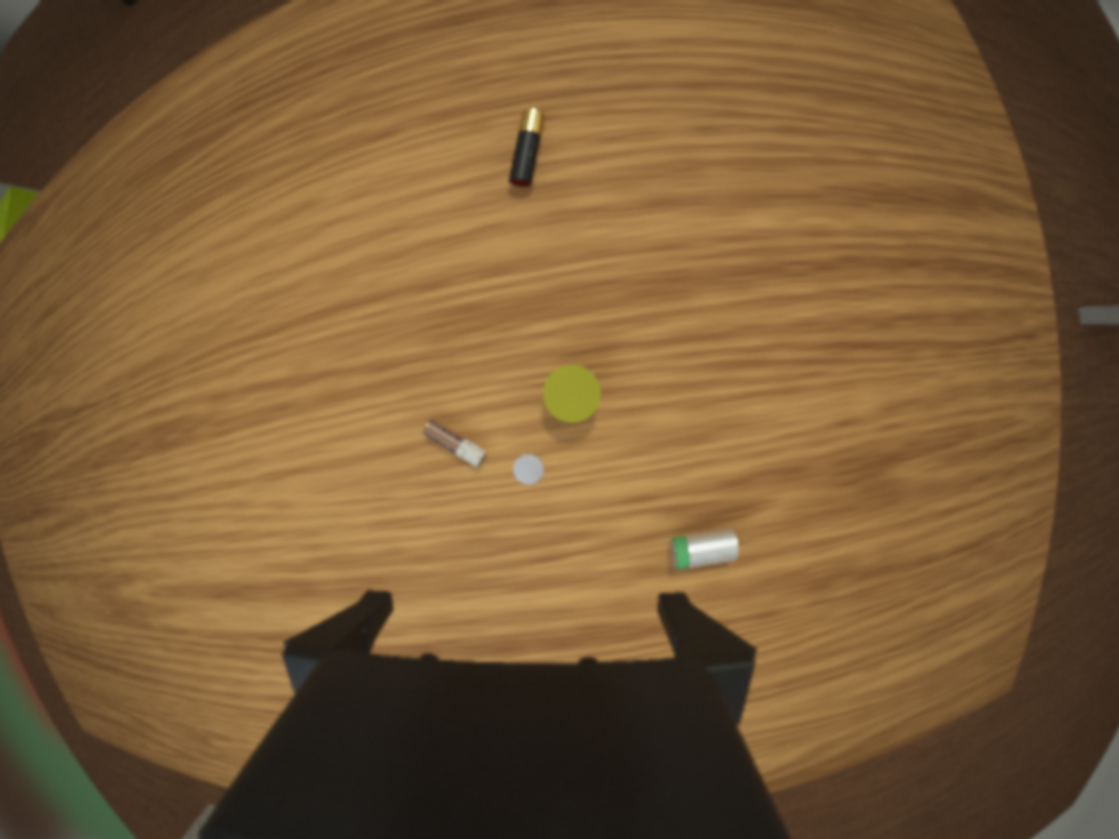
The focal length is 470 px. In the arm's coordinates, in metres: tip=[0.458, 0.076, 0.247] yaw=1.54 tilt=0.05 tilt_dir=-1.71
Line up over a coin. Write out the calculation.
Coin: at (527, 469)
Spot straight below the gripper: (555, 465)
Offset right in the picture: about -0.021 m
Offset up in the picture: about -0.003 m
Picture right, in the arm's axes = (cos(yaw), sin(yaw)) = (cos(1.54), sin(1.54)) = (0.031, 1.000)
Picture up, in the arm's axes = (-sin(yaw), cos(yaw)) = (-1.000, 0.031)
Move = offset right * picture right + offset up * picture up = -0.021 * (0.031, 1.000) + (-0.003) * (-1.000, 0.031) = (0.002, -0.021) m
Goal = tip + move = (0.458, 0.076) + (0.002, -0.021) = (0.460, 0.055) m
Length of the move = sqrt(0.002^2 + (-0.021)^2) = 0.021 m
Lined up to begin with (within 0.02 m)? 0.021 >= 0.02, so no
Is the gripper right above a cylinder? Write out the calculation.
Cylinder: at (571, 392)
Spot straight below the gripper: (555, 465)
Offset right in the picture: about 0.013 m
Offset up in the picture: about 0.057 m
Picture right, in the arm's axes = (cos(yaw), sin(yaw)) = (cos(1.54), sin(1.54)) = (0.031, 1.000)
Picture up, in the arm's axes = (-sin(yaw), cos(yaw)) = (-1.000, 0.031)
Move = offset right * picture right + offset up * picture up = 0.013 * (0.031, 1.000) + 0.057 * (-1.000, 0.031) = (-0.057, 0.015) m
Goal = tip + move = (0.458, 0.076) + (-0.057, 0.015) = (0.401, 0.091) m
Length of the move = sqrt((-0.057)^2 + 0.015^2) = 0.059 m
Lined up (within 0.02 m)? 0.059 >= 0.02, so no
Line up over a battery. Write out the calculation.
Battery: at (453, 442)
Spot straight below the gripper: (555, 465)
Offset right in the picture: about -0.077 m
Offset up in the picture: about 0.021 m
Picture right, in the arm's axes = (cos(yaw), sin(yaw)) = (cos(1.54), sin(1.54)) = (0.031, 1.000)
Picture up, in the arm's axes = (-sin(yaw), cos(yaw)) = (-1.000, 0.031)
Move = offset right * picture right + offset up * picture up = -0.077 * (0.031, 1.000) + 0.021 * (-1.000, 0.031) = (-0.023, -0.076) m
Goal = tip + move = (0.458, 0.076) + (-0.023, -0.076) = (0.435, 0.000) m
Length of the move = sqrt((-0.023)^2 + (-0.076)^2) = 0.079 m
Lined up to begin with (within 0.02 m)? 0.079 >= 0.02, so no
